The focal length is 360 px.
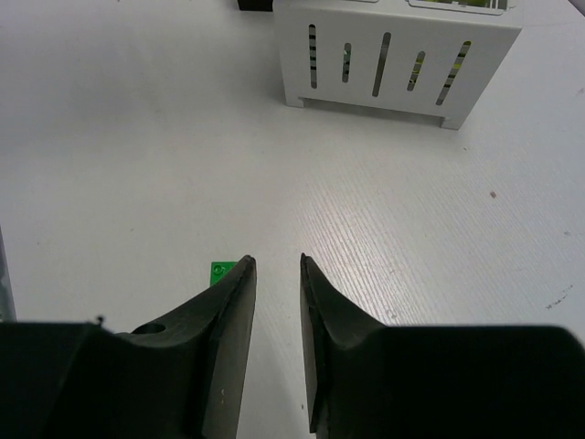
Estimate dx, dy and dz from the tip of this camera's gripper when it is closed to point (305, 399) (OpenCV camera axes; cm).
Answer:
(1.7, 13.4, 15.8)

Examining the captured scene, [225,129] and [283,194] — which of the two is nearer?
[283,194]

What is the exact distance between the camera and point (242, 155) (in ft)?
1.275

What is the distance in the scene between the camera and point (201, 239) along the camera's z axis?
1.188 feet

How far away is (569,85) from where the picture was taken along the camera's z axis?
0.384 metres

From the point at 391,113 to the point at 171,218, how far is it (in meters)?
0.261

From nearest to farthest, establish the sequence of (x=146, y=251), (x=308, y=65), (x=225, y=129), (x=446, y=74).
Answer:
(x=446, y=74) → (x=308, y=65) → (x=146, y=251) → (x=225, y=129)

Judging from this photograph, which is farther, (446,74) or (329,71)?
(329,71)

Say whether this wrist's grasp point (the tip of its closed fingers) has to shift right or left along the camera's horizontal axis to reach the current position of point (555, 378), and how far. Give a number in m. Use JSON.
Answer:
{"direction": "right", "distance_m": 0.029}

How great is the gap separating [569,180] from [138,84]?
485mm

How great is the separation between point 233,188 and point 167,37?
0.237 metres

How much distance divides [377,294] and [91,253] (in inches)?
11.43

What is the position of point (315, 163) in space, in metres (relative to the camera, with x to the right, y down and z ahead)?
(0.024, -0.065, 0.379)

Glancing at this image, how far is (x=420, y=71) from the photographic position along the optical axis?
31.5 cm

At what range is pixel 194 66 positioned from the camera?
17.07 inches

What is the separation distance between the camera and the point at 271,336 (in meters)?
0.327

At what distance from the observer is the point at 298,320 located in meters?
0.330

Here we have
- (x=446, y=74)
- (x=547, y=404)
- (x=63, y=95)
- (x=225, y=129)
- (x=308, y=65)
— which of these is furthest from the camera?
(x=63, y=95)

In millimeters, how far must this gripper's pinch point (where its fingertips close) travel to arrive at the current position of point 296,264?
198

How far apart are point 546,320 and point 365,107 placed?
0.271 metres

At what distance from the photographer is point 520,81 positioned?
39.0 cm

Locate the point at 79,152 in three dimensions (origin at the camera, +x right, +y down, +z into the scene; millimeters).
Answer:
(-245, -83, 408)

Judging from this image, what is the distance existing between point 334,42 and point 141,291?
0.956 ft

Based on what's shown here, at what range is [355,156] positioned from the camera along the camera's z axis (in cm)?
37.8

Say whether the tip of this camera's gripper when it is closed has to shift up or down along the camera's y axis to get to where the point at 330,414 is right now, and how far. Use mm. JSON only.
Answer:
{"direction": "down", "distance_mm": 18}

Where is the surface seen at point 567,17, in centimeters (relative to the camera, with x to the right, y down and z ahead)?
(31.8, -24.0, 41.2)

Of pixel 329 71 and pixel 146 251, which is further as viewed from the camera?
pixel 146 251
